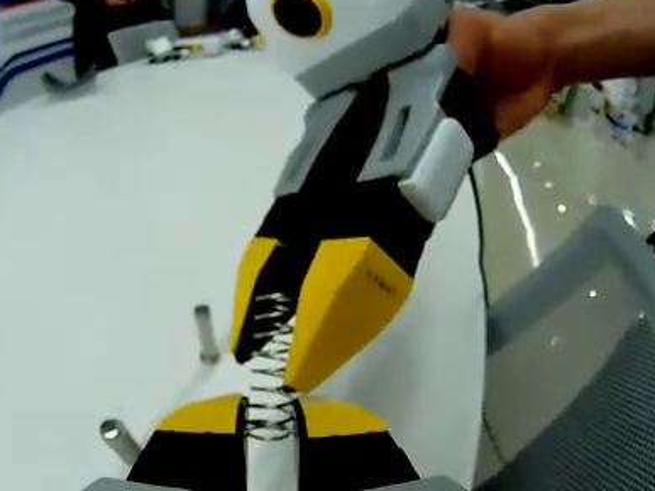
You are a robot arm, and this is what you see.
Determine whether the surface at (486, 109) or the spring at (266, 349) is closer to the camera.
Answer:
The spring at (266, 349)
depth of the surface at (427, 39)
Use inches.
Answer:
Roughly 4.9 in
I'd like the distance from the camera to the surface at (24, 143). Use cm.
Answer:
Roughly 51.2 cm
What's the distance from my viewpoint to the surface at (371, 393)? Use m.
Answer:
Roughly 0.256 m
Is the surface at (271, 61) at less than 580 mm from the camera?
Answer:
Nope
